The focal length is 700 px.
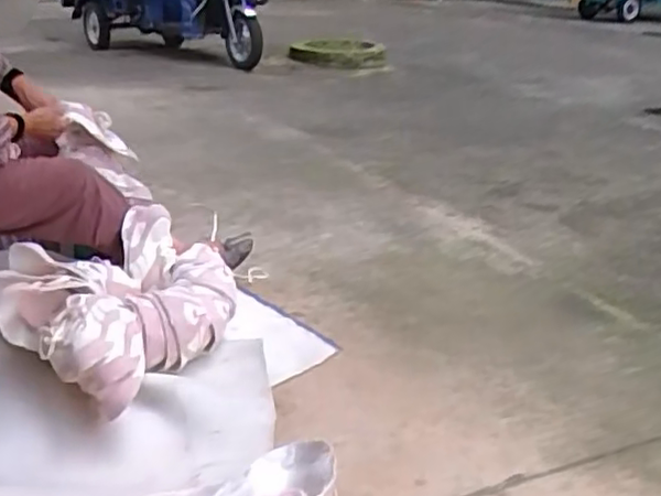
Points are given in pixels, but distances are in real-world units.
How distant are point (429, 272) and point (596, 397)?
64.9cm

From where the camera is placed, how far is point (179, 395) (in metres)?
1.276

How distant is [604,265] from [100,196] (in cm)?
142.9

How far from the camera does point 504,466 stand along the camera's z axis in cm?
123.0

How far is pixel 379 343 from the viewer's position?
1.578 m

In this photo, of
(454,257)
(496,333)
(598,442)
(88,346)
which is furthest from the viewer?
(454,257)

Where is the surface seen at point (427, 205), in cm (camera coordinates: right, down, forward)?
(34.3, -14.9, 248.5)

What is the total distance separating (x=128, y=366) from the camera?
1168mm

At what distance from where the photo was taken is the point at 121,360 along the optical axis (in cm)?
116.8

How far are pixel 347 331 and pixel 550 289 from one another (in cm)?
65.1

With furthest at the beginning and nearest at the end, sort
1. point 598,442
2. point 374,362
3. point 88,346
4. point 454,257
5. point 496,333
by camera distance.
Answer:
point 454,257 > point 496,333 > point 374,362 > point 598,442 > point 88,346

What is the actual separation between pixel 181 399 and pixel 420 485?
449mm

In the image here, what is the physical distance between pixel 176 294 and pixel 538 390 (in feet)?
2.504

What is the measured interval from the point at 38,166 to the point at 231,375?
0.612 m

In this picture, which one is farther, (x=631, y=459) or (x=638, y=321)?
(x=638, y=321)

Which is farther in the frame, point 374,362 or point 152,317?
point 374,362

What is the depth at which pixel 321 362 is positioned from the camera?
1.490 m

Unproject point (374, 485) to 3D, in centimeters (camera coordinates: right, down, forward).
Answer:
(7.0, 38.4, 113.6)

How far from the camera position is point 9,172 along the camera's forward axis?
1417mm

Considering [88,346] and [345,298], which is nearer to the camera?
[88,346]

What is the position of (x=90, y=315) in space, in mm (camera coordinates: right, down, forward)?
(-432, 122, 1247)

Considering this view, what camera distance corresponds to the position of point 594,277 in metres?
1.996

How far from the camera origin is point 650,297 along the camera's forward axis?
6.307 feet
